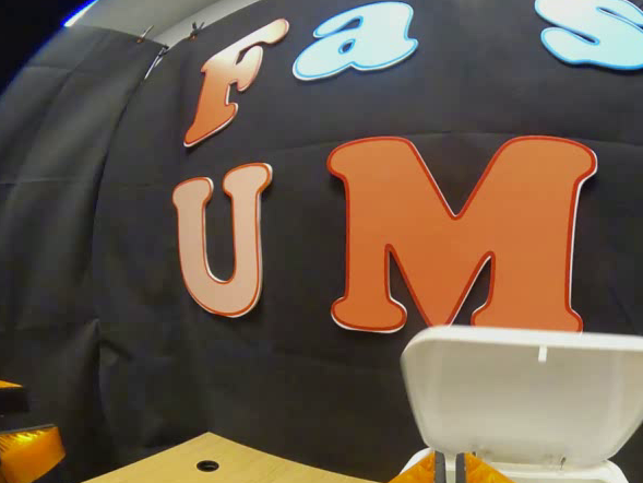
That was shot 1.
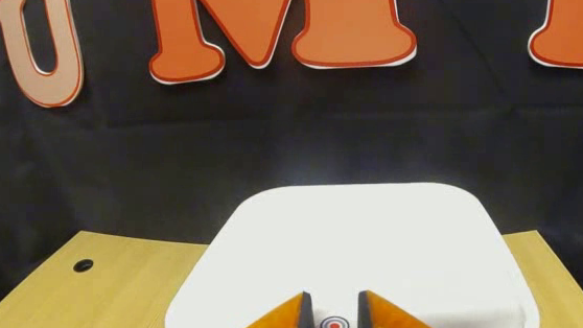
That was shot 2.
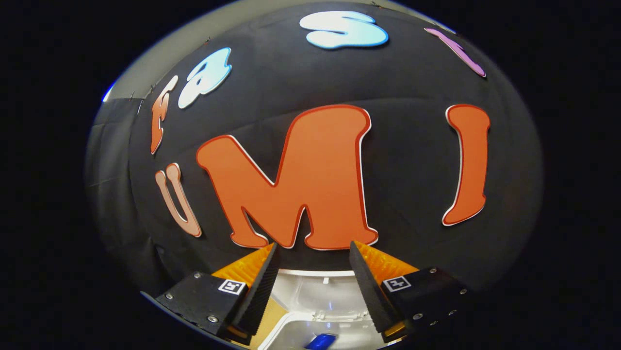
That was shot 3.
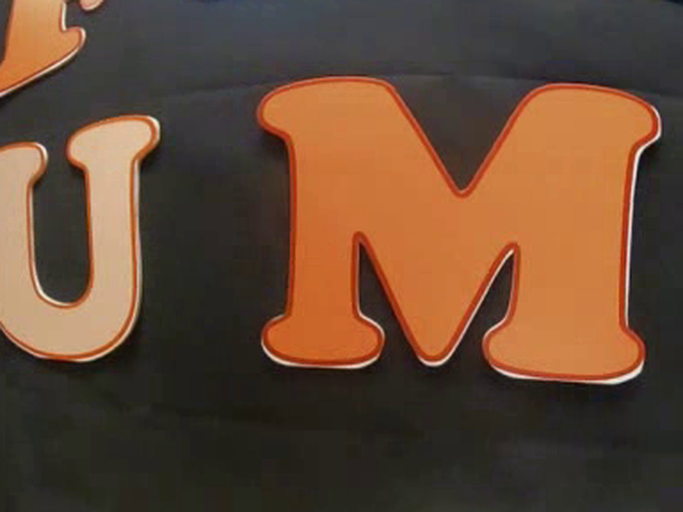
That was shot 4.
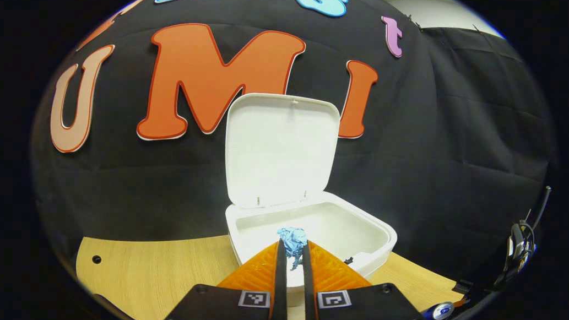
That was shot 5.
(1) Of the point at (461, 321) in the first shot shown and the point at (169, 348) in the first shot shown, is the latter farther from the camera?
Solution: yes
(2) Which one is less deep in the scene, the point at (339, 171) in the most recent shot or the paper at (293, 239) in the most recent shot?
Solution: the paper at (293, 239) in the most recent shot
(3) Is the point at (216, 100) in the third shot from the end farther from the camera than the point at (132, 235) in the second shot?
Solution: no
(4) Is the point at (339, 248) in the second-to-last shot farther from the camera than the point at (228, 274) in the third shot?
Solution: yes
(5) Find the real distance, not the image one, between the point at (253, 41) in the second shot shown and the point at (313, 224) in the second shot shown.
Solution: about 24 cm
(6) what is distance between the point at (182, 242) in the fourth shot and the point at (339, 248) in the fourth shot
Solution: about 15 cm
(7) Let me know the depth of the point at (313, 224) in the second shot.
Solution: about 24 cm
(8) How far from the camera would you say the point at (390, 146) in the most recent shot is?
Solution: about 39 cm
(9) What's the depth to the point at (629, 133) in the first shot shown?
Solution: about 28 cm
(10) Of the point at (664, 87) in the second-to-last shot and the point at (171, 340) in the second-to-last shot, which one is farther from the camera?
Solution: the point at (171, 340) in the second-to-last shot
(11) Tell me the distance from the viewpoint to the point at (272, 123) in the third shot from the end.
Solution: about 22 cm
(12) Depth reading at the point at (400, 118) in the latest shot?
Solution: about 37 cm
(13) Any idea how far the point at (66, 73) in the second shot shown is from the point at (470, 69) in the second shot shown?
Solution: about 58 cm
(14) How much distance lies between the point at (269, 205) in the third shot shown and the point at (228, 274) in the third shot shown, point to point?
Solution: about 17 cm
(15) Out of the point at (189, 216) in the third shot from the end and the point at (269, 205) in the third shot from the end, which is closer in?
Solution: the point at (269, 205) in the third shot from the end
